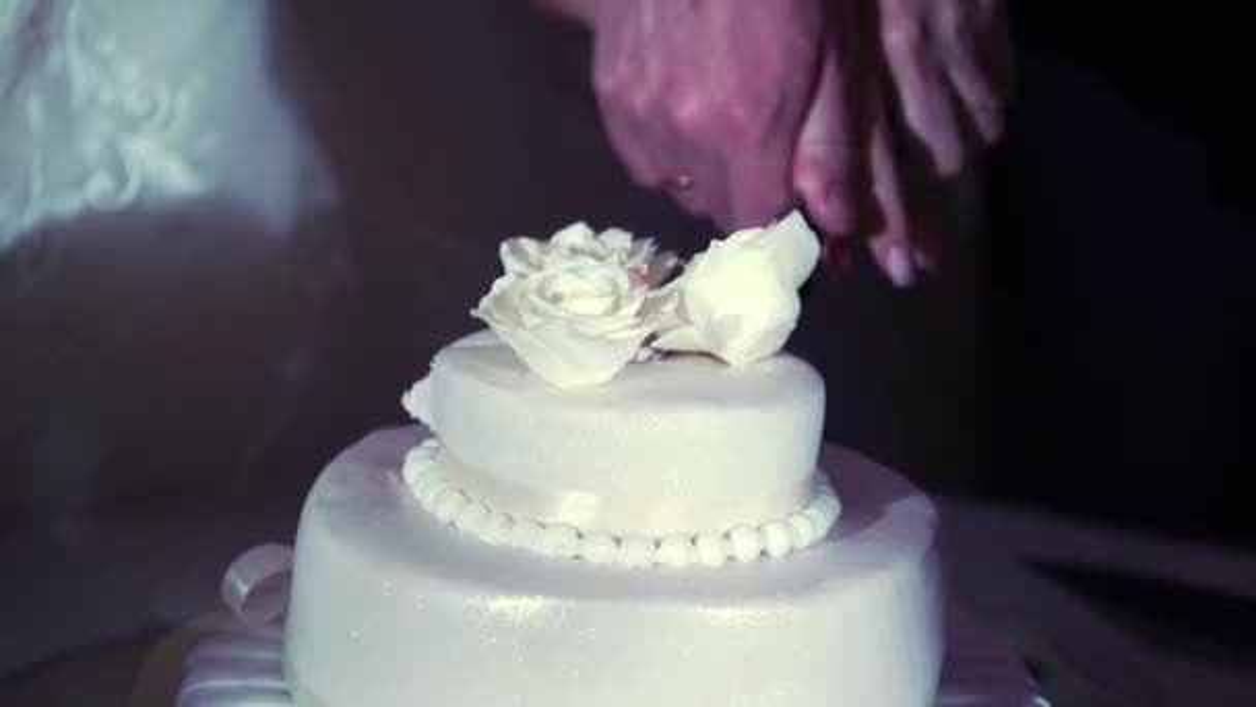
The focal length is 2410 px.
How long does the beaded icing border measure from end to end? 0.150 m
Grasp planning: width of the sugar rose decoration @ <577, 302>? 0.074 m
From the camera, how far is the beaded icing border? 0.903 m
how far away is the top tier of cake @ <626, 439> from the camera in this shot 0.900 m
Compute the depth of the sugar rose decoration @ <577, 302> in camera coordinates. 0.912 m
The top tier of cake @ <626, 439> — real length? 0.154 m
